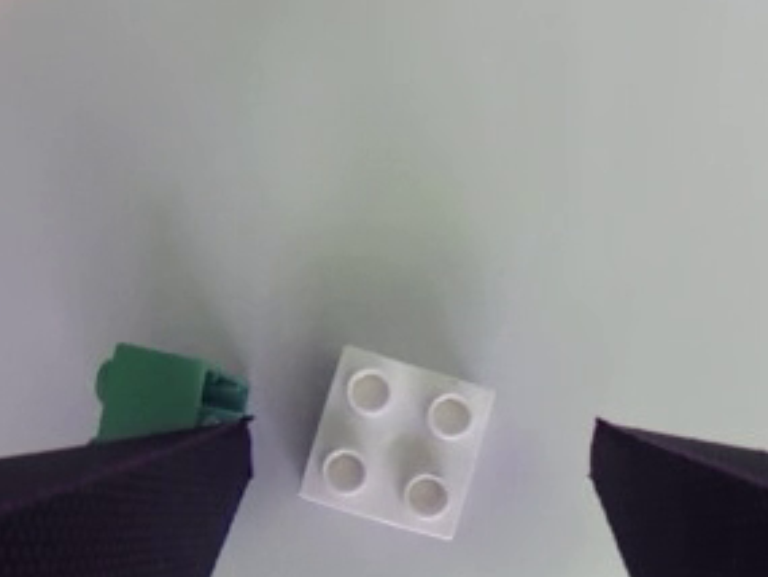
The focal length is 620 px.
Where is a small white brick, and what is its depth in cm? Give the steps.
Location: (402, 443)
Edge pixels: (319, 420), (476, 468)
Size in the image = √((476 - 319)² + (468 - 420)²) = 164 px
True size ≈ 3.2 cm
Distance = focal length × true size / size in the image = 620 × 3.2 / 164 = 12.1 cm
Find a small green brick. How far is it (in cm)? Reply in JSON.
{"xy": [163, 395], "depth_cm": 10.1}
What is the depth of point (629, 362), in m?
0.143
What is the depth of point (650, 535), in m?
0.087
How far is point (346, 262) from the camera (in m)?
0.143
